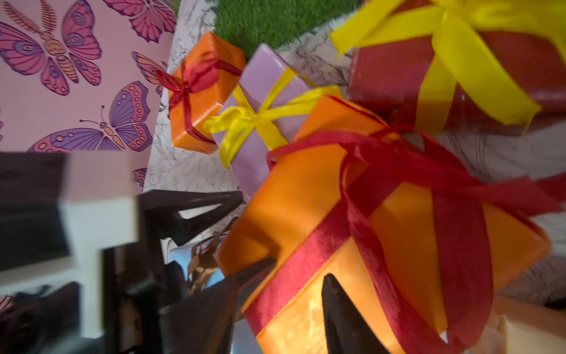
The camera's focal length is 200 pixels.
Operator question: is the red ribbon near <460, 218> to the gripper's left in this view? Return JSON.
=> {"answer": false}
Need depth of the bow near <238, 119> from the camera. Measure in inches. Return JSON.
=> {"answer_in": 9.1}
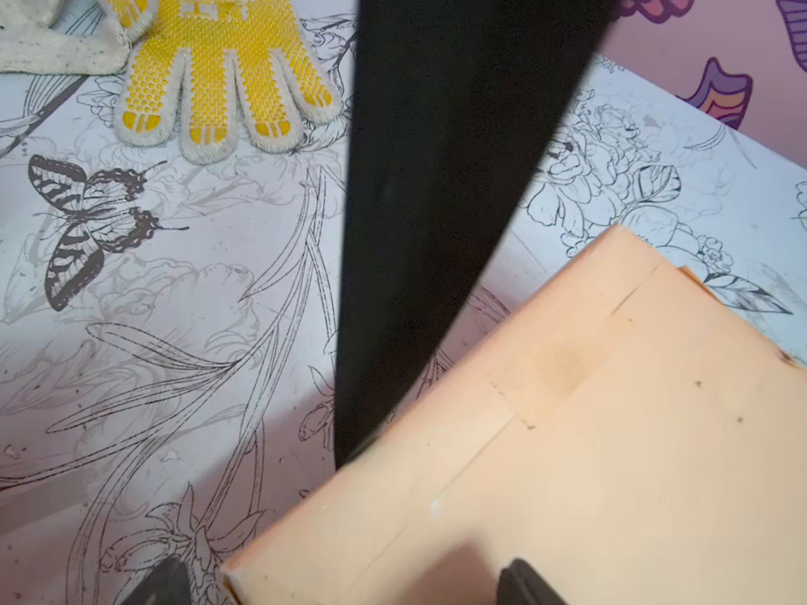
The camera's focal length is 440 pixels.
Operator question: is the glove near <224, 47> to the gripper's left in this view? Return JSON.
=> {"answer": true}
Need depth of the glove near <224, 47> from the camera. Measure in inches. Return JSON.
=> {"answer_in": 10.7}
